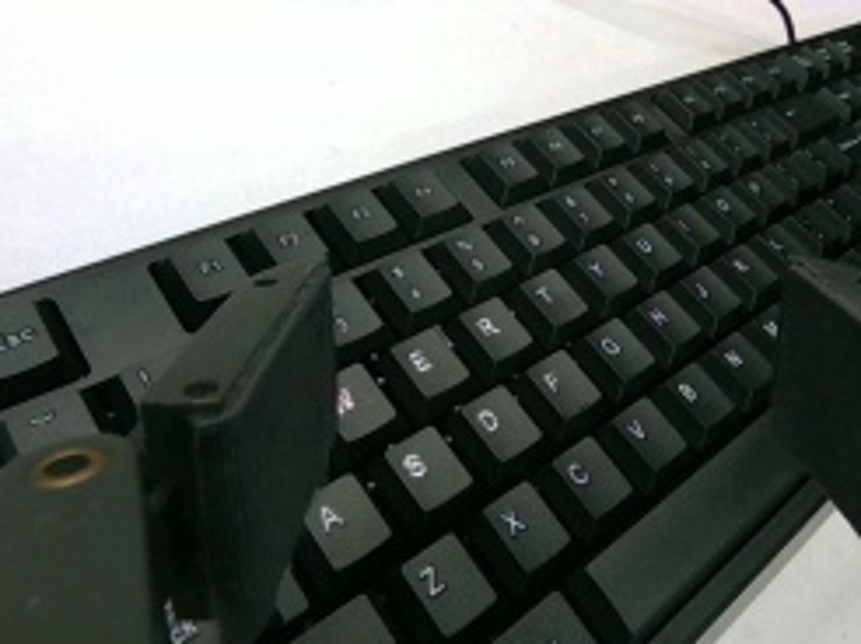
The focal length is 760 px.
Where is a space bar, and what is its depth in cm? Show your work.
Pixel: (649, 572)
Endpoints: (658, 506), (717, 565)
Size in the image = √((717 - 658)² + (565 - 506)²) = 83 px
True size ≈ 1.6 cm
Distance = focal length × true size / size in the image = 760 × 1.6 / 83 = 14.7 cm
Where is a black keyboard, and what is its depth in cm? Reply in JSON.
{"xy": [565, 495], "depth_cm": 15.2}
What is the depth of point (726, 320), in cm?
19.8
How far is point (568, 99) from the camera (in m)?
0.280
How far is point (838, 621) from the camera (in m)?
0.171
